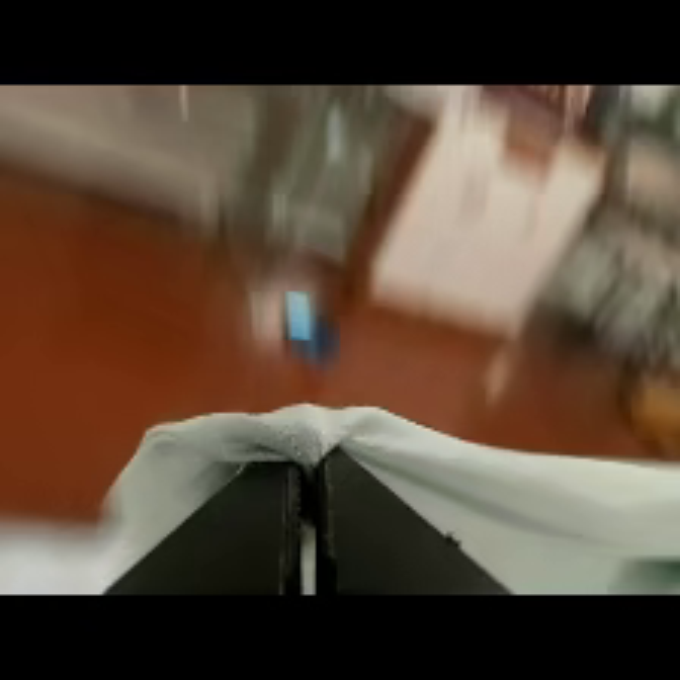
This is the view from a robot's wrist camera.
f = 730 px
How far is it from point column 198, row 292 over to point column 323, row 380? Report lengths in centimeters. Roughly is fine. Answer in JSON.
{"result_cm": 25}
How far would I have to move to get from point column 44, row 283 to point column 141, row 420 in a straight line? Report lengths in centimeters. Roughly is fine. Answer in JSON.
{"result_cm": 29}
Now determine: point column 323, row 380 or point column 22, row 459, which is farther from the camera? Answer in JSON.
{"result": "point column 323, row 380"}
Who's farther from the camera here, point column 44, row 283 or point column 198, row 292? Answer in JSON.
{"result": "point column 198, row 292"}
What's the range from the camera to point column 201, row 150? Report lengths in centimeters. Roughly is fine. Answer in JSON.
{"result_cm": 147}
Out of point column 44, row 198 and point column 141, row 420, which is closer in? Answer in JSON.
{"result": "point column 141, row 420"}
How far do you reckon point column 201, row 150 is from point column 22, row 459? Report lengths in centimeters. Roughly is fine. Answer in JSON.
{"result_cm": 88}
